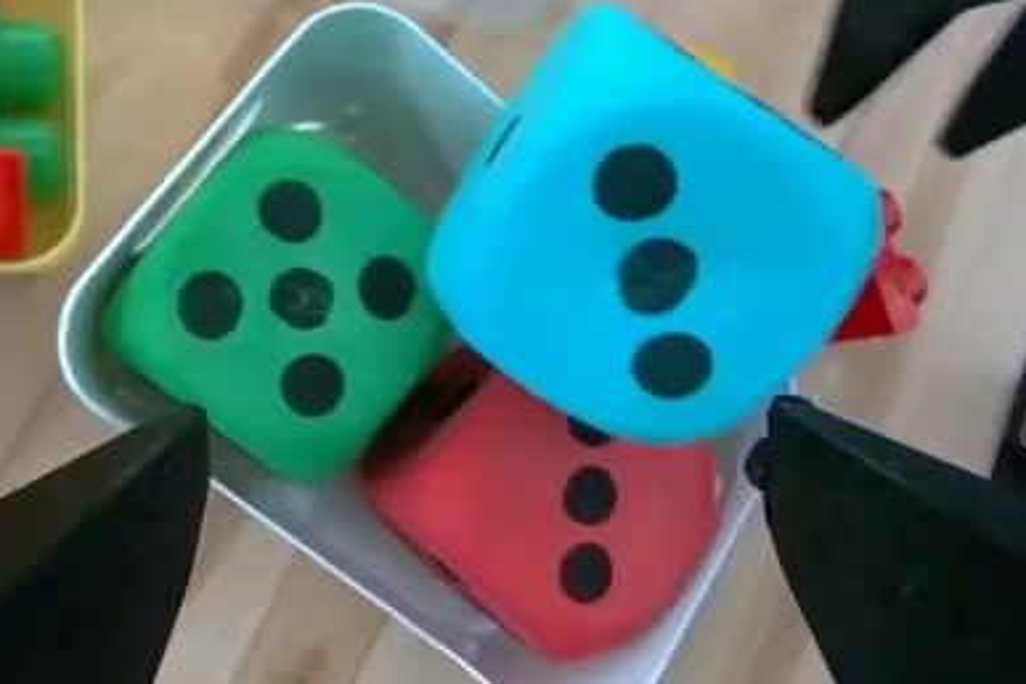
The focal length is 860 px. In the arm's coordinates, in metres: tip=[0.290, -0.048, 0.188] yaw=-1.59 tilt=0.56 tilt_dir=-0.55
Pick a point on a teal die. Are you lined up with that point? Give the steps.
Teal die: at (650, 263)
Spot straight below the gripper: (305, 414)
Error right in the image ≈ 0.061 m
Error up in the image ≈ 0.033 m
Image right, in the arm's axes = (cos(yaw), sin(yaw)) = (cos(-1.59), sin(-1.59)) = (-0.019, -1.000)
Image up, in the arm's axes = (-sin(yaw), cos(yaw)) = (1.000, -0.019)
Move = error right × image right + error up × image up = 0.061 × (-0.019, -1.000) + 0.033 × (1.000, -0.019) = (0.032, -0.062) m
New position = tip + move = (0.290, -0.048) + (0.032, -0.062) = (0.322, -0.110) m
Length of the move = √(0.032² + (-0.062)²) = 0.070 m
Lined up (within 0.02 m)? 0.070 ≥ 0.02, so no
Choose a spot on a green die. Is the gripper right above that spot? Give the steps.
Green die: at (279, 306)
Spot straight below the gripper: (305, 414)
Error right in the image ≈ -0.008 m
Error up in the image ≈ 0.028 m
Image right, in the arm's axes = (cos(yaw), sin(yaw)) = (cos(-1.59), sin(-1.59)) = (-0.019, -1.000)
Image up, in the arm's axes = (-sin(yaw), cos(yaw)) = (1.000, -0.019)
Move = error right × image right + error up × image up = -0.008 × (-0.019, -1.000) + 0.028 × (1.000, -0.019) = (0.028, 0.007) m
New position = tip + move = (0.290, -0.048) + (0.028, 0.007) = (0.318, -0.041) m
Length of the move = √(0.028² + 0.007²) = 0.029 m
Lined up (within 0.02 m)? 0.029 ≥ 0.02, so no
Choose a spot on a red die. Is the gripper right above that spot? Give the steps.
Red die: at (571, 502)
Spot straight below the gripper: (305, 414)
Error right in the image ≈ 0.077 m
Error up in the image ≈ -0.026 m
Image right, in the arm's axes = (cos(yaw), sin(yaw)) = (cos(-1.59), sin(-1.59)) = (-0.019, -1.000)
Image up, in the arm's axes = (-sin(yaw), cos(yaw)) = (1.000, -0.019)
Move = error right × image right + error up × image up = 0.077 × (-0.019, -1.000) + (-0.026) × (1.000, -0.019) = (-0.027, -0.077) m
New position = tip + move = (0.290, -0.048) + (-0.027, -0.077) = (0.263, -0.125) m
Length of the move = √((-0.027)² + (-0.077)²) = 0.082 m
Lined up (within 0.02 m)? 0.082 ≥ 0.02, so no
